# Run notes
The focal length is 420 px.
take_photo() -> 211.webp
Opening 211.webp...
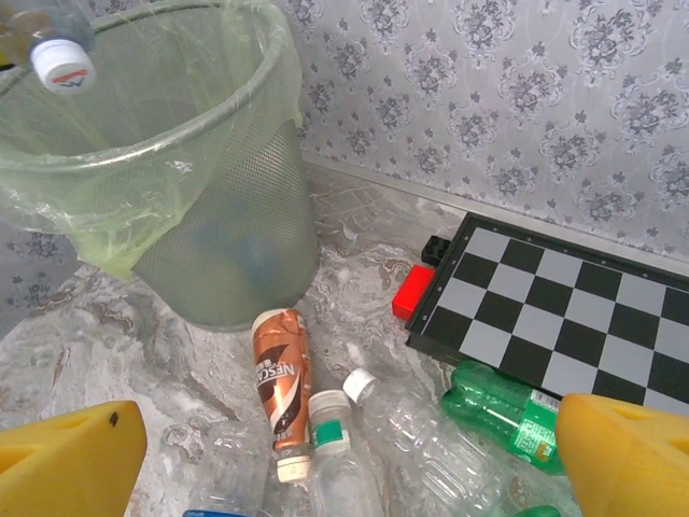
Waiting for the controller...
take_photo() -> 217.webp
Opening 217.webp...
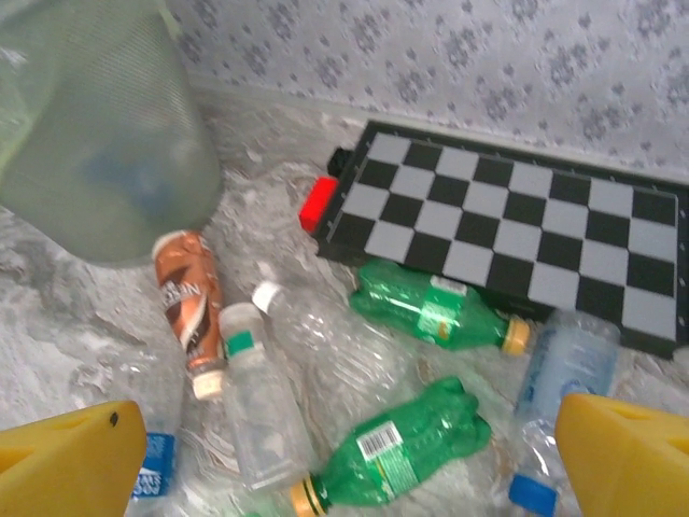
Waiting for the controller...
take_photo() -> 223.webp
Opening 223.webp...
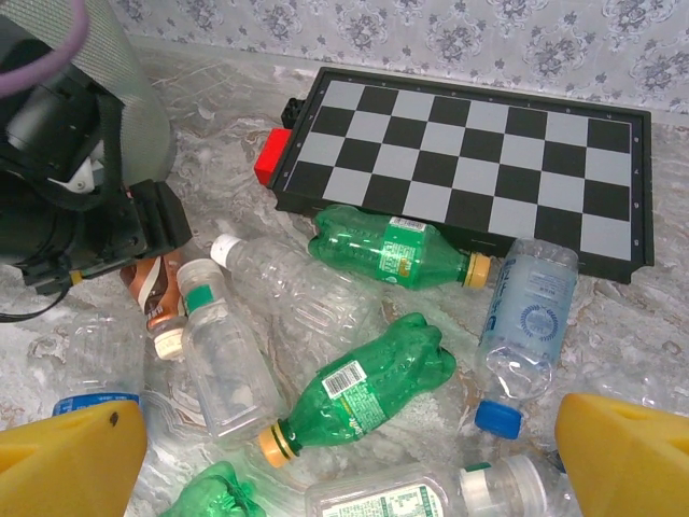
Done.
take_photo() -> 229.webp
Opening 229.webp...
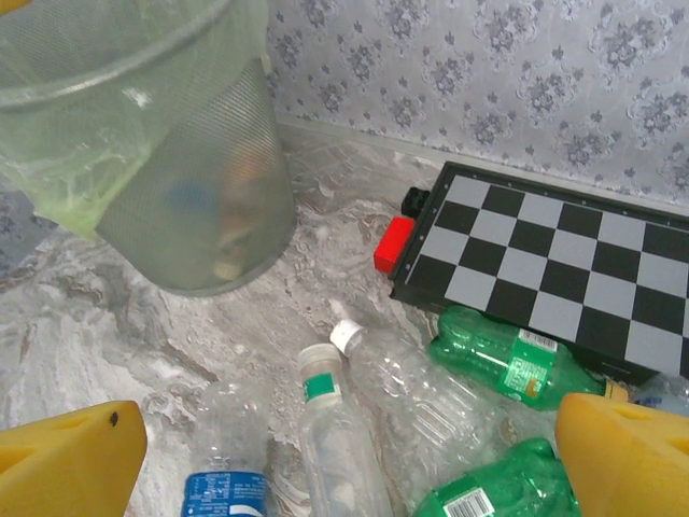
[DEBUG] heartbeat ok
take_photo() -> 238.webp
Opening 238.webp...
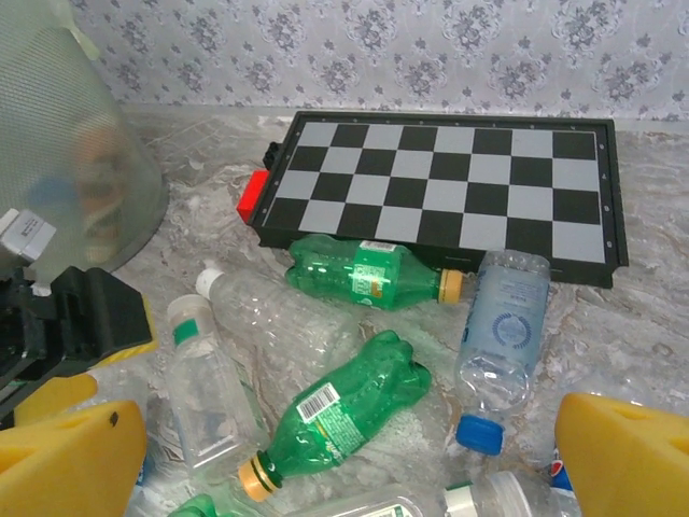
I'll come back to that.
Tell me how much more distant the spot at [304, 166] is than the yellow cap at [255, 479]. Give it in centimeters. 17.0
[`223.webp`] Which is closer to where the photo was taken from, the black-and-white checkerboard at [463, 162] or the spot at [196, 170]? black-and-white checkerboard at [463, 162]
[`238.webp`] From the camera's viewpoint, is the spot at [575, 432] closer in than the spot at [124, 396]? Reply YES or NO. YES
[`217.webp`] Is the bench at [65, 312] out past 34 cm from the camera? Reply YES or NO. YES
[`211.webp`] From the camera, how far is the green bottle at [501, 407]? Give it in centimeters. 36.3
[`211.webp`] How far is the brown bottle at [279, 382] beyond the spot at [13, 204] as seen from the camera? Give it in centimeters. 8.6
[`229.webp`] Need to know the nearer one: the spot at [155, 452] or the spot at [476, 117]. spot at [155, 452]
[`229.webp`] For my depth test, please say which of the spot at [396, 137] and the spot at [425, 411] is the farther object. spot at [396, 137]
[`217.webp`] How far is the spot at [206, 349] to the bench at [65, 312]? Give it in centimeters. 19.9
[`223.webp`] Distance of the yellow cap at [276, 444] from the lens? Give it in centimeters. 31.3
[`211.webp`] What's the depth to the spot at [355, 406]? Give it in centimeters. 44.0
